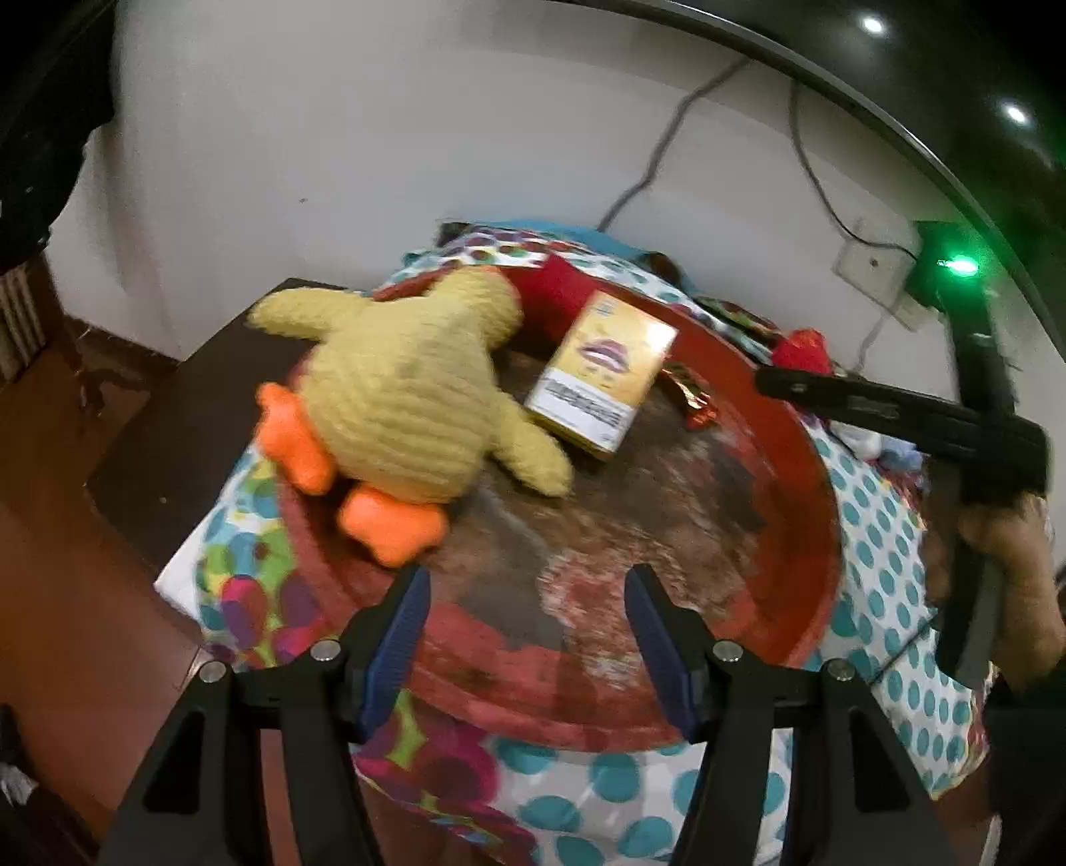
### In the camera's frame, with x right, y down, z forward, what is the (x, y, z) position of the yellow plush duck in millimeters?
(-44, -28, 137)

